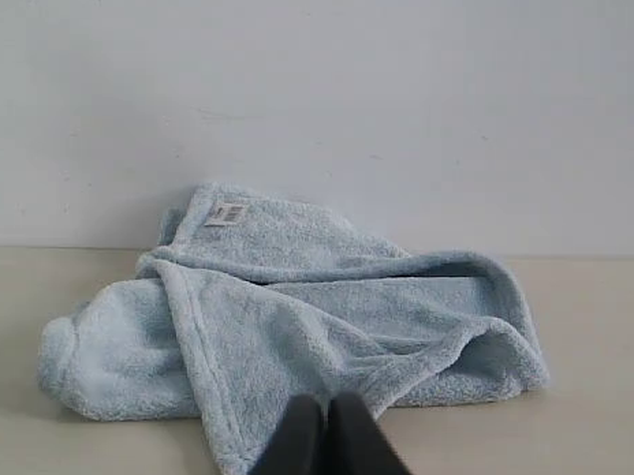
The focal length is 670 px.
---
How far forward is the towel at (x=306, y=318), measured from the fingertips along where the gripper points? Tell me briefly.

Roughly 363 mm ahead of the tips.

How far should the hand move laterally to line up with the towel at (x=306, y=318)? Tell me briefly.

About 13 mm to the left, I think.

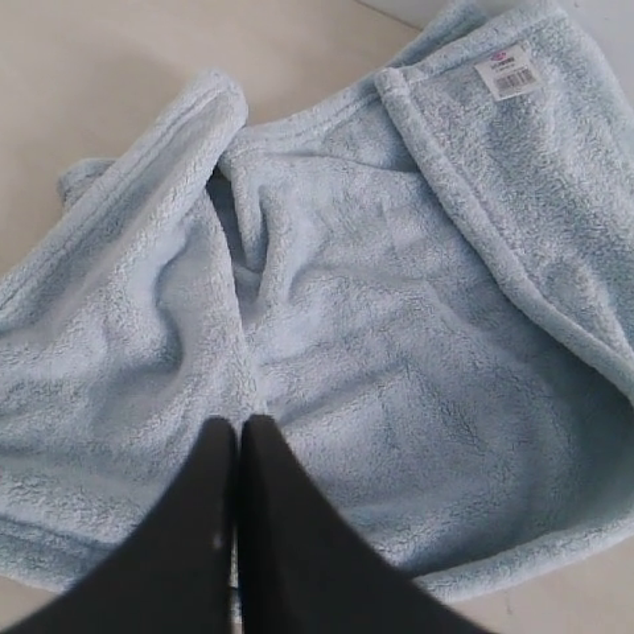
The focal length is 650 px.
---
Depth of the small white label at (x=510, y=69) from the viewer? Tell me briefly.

Maybe 423 mm.

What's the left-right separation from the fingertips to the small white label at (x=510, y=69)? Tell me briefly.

176 mm to the right or so.

